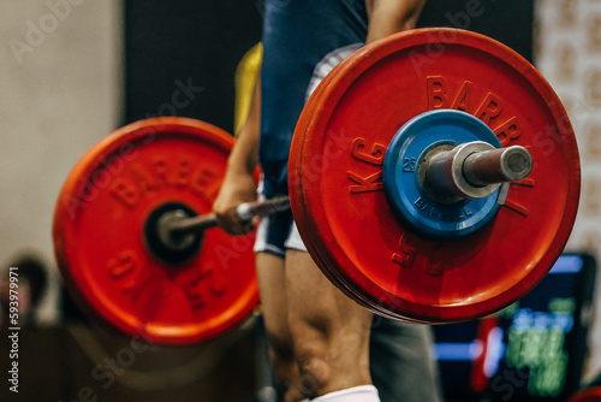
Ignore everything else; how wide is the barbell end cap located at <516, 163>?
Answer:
0.05 m.
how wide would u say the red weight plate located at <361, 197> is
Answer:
0.45 m.
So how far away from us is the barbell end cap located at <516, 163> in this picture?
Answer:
1.38 m.
